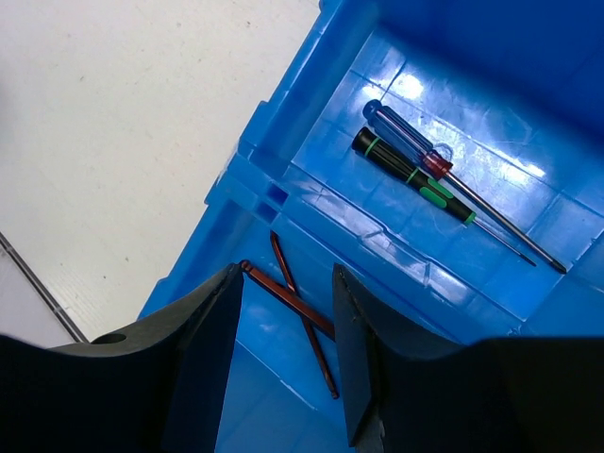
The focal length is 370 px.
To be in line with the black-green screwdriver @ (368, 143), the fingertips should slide 5.2 centimeters right.
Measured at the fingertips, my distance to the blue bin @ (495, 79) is 20.1 centimeters.
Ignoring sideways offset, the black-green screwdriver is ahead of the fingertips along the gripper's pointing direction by 13.2 centimeters.
